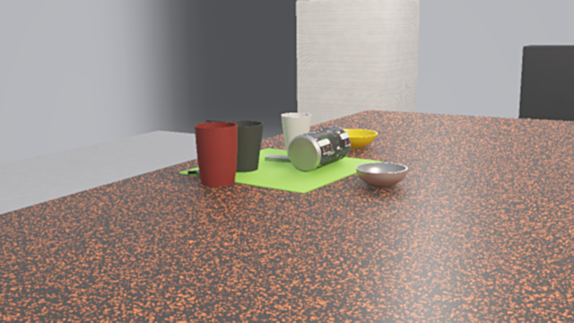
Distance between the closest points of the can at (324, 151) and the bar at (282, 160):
25 millimeters
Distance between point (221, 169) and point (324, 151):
193 millimeters
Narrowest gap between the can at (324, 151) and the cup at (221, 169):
111 millimeters
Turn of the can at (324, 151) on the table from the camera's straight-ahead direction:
32°
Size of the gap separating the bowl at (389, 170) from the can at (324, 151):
82 millimeters
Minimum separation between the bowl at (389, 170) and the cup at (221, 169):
193 millimeters
